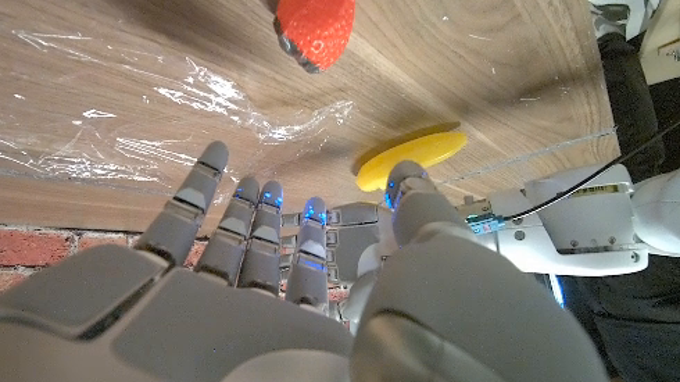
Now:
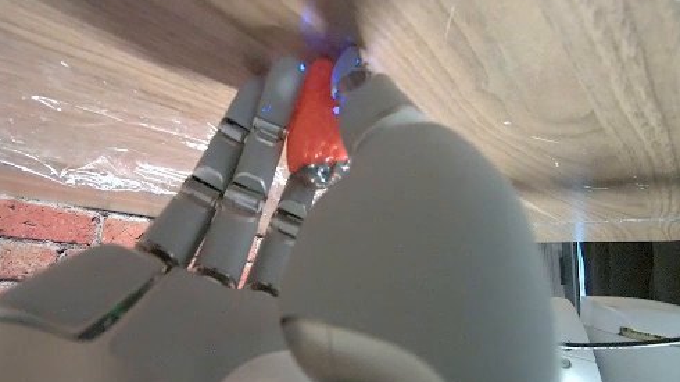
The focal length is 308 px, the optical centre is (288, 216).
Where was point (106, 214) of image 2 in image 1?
[80, 233]
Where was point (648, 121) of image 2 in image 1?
out of view
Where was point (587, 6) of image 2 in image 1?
out of view
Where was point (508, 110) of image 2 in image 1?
[444, 0]
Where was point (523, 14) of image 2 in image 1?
out of view
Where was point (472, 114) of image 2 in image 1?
[416, 10]
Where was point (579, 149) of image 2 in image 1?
[507, 46]
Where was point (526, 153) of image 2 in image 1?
[466, 58]
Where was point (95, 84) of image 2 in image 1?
[81, 13]
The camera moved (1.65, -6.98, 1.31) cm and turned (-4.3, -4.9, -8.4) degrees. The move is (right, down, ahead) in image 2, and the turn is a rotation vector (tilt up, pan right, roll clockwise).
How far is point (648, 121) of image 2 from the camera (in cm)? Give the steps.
Same point in image 1: out of view, so can't triangulate
Depth by eye ~ 16.2 cm
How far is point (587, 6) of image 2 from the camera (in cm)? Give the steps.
Same point in image 1: out of view, so can't triangulate
Depth by eye ~ 9.8 cm
